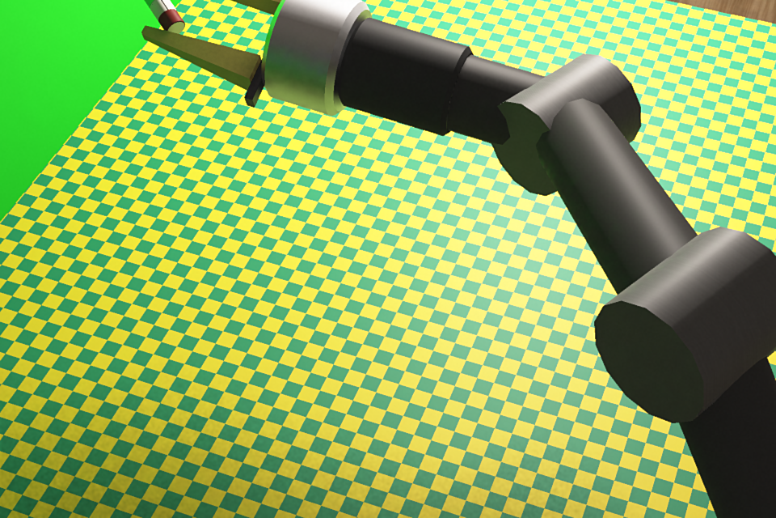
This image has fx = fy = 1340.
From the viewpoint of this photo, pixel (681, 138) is 112 centimeters away.
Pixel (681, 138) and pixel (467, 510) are 41 centimeters apart.
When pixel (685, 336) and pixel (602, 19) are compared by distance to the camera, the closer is pixel (685, 336).
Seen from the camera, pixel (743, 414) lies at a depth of 62 centimeters.
